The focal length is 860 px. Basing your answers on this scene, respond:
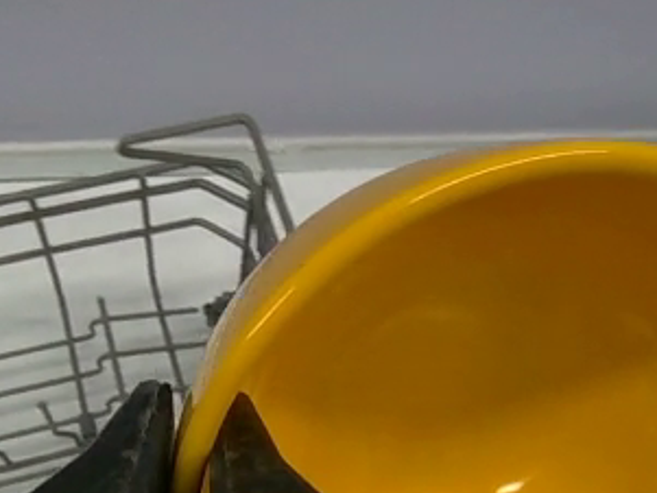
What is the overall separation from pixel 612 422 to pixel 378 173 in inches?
20.30

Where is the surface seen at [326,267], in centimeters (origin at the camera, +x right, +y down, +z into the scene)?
(0.0, 0.3, 10.9)

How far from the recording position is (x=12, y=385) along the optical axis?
53.1 centimetres

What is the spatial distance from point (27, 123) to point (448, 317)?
1.741 feet

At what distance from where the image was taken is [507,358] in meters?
0.172

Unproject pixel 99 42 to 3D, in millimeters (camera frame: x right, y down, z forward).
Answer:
(-153, -136, 567)

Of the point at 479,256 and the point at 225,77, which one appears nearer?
the point at 479,256

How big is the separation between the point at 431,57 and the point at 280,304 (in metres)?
0.545

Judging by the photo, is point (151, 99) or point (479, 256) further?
point (151, 99)

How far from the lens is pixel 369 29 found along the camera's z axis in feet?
1.947

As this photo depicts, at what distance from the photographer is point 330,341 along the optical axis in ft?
0.529

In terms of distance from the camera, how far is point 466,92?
666 mm

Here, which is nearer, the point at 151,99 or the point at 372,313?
the point at 372,313

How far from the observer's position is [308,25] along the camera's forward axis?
1.912ft

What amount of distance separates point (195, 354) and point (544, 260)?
1.383ft

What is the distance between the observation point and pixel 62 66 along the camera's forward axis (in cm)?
58.0

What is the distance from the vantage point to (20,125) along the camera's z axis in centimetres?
62.5

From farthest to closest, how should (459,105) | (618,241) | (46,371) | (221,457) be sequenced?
(459,105), (46,371), (618,241), (221,457)

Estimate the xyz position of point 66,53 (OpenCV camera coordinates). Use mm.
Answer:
(-177, -130, 570)

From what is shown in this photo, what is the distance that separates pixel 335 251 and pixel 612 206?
0.178ft

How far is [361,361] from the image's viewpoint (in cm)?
16.6

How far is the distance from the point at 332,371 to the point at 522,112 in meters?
0.569

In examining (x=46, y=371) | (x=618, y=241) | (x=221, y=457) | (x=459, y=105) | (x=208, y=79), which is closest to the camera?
(x=221, y=457)
